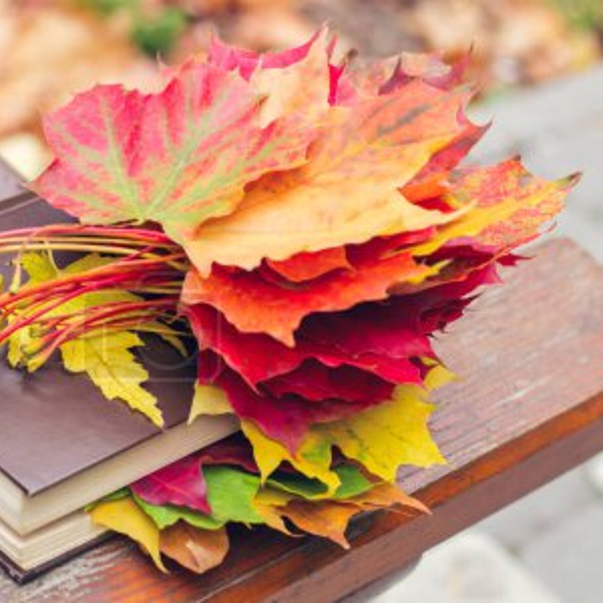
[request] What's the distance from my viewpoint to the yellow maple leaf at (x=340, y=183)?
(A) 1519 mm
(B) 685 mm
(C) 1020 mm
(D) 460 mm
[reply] C
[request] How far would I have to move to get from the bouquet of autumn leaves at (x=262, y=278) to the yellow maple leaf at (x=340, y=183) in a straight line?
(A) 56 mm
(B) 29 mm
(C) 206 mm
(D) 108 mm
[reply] A
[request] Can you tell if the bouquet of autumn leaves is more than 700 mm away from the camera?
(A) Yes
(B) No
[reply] A
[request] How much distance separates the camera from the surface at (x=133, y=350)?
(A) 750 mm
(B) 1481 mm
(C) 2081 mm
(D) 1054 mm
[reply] D
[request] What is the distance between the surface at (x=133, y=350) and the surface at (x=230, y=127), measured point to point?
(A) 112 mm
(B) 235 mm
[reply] A
